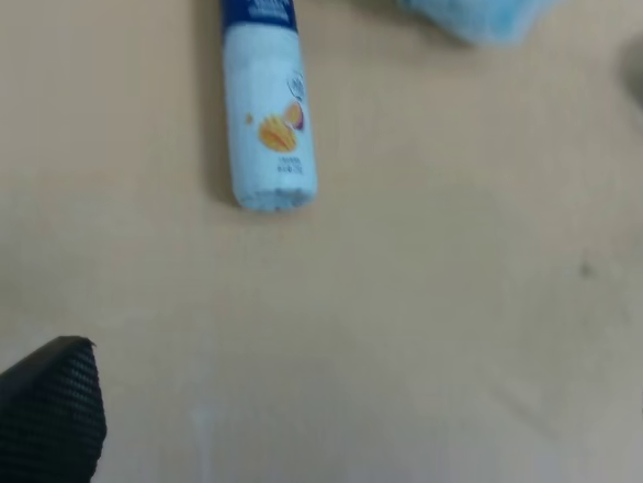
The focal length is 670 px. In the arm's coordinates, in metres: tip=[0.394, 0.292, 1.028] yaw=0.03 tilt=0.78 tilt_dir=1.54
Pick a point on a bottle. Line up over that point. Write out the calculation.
Bottle: at (270, 115)
Spot straight below the gripper: (336, 446)
Offset right in the image ~ -0.036 m
Offset up in the image ~ 0.176 m
Image right, in the arm's axes = (cos(yaw), sin(yaw)) = (cos(0.03), sin(0.03)) = (1.000, 0.030)
Image up, in the arm's axes = (-sin(yaw), cos(yaw)) = (-0.030, 1.000)
Move = offset right * image right + offset up * image up = -0.036 * (1.000, 0.030) + 0.176 * (-0.030, 1.000) = (-0.041, 0.175) m
Target = tip + move = (0.394, 0.292) + (-0.041, 0.175) = (0.353, 0.467) m
Distance to move = sqrt((-0.041)**2 + 0.175**2) = 0.180 m
Lined up to begin with (within 0.02 m)? 0.180 >= 0.02, so no
